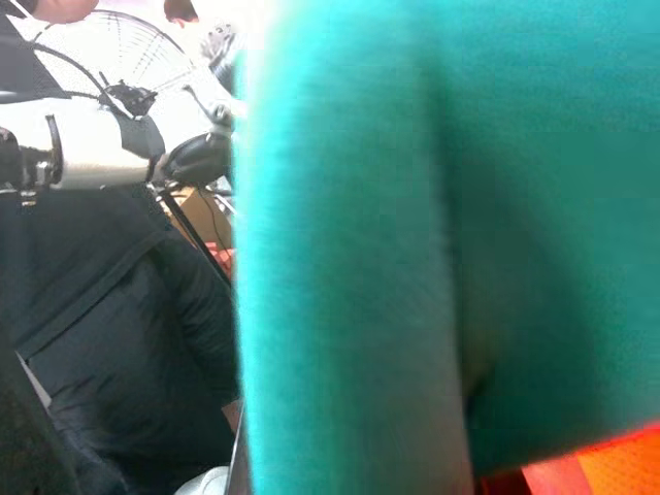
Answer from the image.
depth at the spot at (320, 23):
0.052 meters.
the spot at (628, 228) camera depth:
0.048 meters.
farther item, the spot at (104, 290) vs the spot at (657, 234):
The spot at (104, 290).
